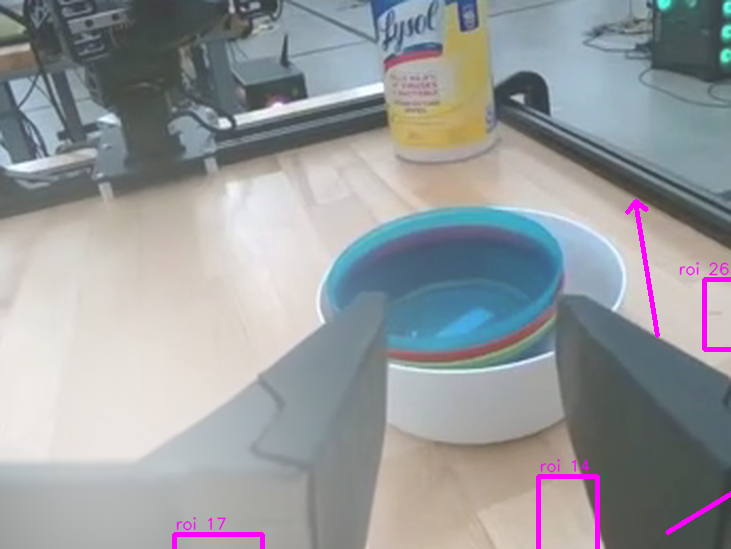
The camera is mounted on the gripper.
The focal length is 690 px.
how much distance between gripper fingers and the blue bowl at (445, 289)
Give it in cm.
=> 28 centimetres
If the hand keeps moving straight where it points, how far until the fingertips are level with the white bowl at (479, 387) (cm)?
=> 16 centimetres
